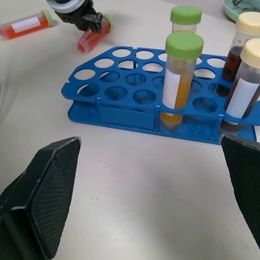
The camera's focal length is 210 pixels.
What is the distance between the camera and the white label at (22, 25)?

43.9 cm

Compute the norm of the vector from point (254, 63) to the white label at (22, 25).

44.7 cm

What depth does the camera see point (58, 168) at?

7.3 cm

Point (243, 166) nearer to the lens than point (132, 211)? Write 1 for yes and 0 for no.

1

